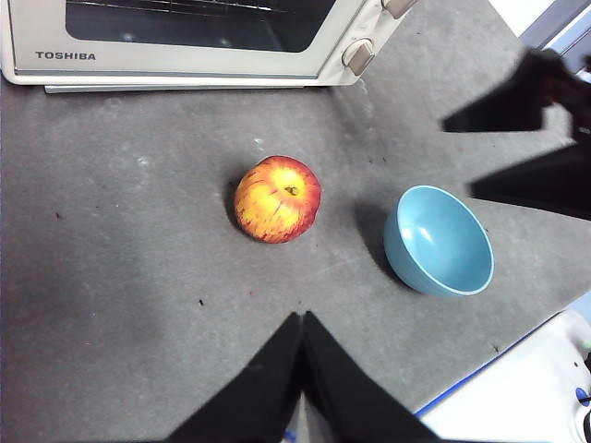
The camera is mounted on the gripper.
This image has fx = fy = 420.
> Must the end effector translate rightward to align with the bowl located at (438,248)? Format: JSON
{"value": true}
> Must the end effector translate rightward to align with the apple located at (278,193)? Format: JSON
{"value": false}
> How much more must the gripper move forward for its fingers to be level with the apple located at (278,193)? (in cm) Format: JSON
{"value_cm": 22.9}
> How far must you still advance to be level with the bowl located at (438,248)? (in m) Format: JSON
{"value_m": 0.336}
